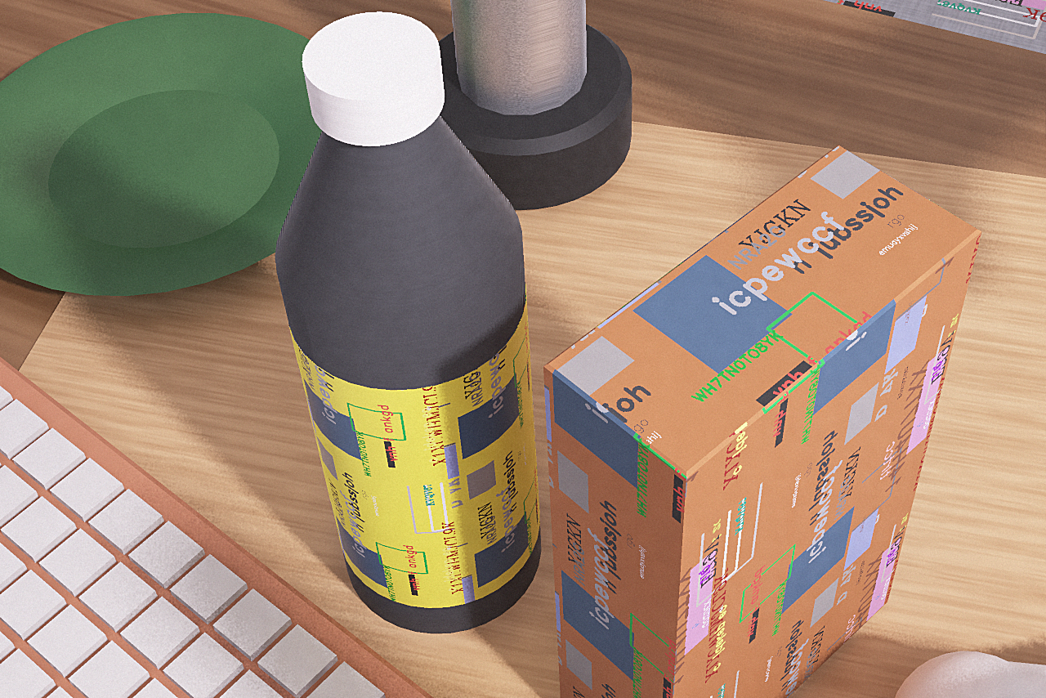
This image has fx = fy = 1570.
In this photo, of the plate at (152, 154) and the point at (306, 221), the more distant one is the plate at (152, 154).
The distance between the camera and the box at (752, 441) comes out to 32 cm.
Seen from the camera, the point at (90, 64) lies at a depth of 63 cm.
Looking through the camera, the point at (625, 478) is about 33 cm away.
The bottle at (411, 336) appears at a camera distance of 37 cm.
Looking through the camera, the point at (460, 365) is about 38 cm away.
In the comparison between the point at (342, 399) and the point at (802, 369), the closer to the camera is the point at (802, 369).
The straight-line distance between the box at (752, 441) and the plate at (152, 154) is 36 cm.
